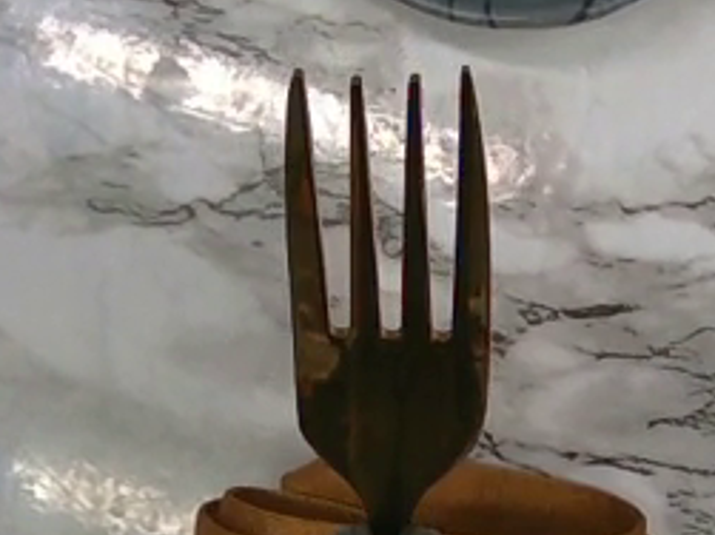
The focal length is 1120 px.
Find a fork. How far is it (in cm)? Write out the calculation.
Pixel: (388, 399)
Edges: (293, 329), (487, 326)
Apparent size = √((487 - 293)² + (329 - 326)²) = 194 px
Actual size ≈ 2.4 cm
Depth = focal length · actual size / apparent size = 1120 · 2.4 / 194 = 13.9 cm
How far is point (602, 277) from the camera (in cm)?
20.4
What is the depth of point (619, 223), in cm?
20.2
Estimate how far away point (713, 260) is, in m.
0.20
